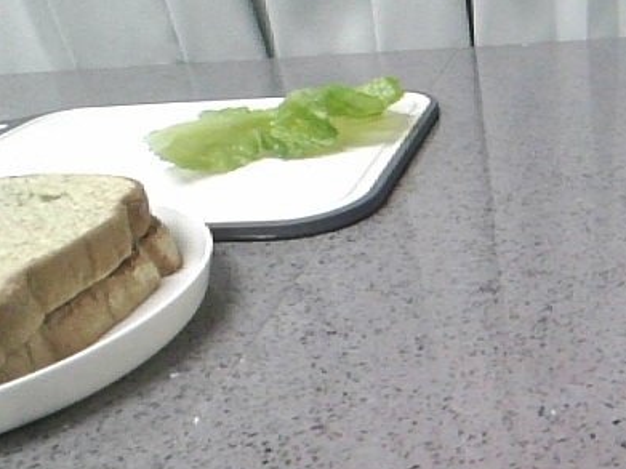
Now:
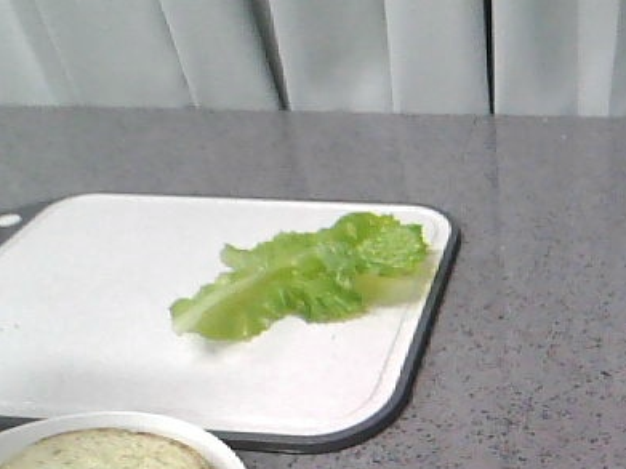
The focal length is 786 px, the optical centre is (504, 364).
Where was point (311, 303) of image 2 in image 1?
[287, 145]
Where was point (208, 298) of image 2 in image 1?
[183, 129]
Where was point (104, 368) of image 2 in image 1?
hidden
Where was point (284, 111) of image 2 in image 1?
[270, 58]
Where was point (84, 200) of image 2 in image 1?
[70, 112]
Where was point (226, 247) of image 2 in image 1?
[205, 111]
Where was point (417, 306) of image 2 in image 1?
[394, 144]
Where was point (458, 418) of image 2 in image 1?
[436, 211]
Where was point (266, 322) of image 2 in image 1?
[243, 160]
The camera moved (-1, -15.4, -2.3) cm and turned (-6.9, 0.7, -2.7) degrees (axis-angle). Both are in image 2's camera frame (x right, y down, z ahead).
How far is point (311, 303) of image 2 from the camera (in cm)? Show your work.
In image 1: (287, 145)
Lens distortion: small
Without the rotation = (287, 145) rotated by (6.9, -0.7, 2.7) degrees = (280, 27)
Shift in y = 27 - 303 = -276 px
Pixels from centre = 27 - 364 = -337 px
Depth = (focal length × move down - pixels from centre × move ahead) / shift = (786 × (-15.4) - (-337) × (-2.3)) / (-276) = (-12104.4 - 775.1) / (-276) = -12879.5 / (-276) = 46.7 cm
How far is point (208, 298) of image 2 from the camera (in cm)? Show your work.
In image 1: (183, 129)
Lens distortion: small
Without the rotation = (183, 129) rotated by (6.9, -0.7, 2.7) degrees = (171, 4)
Shift in y = 4 - 298 = -294 px
Pixels from centre = 4 - 364 = -360 px
Depth = (focal length × move down - pixels from centre × move ahead) / shift = (786 × (-15.4) - (-360) × (-2.3)) / (-294) = (-12104.4 - 828) / (-294) = -12932.4 / (-294) = 44.0 cm
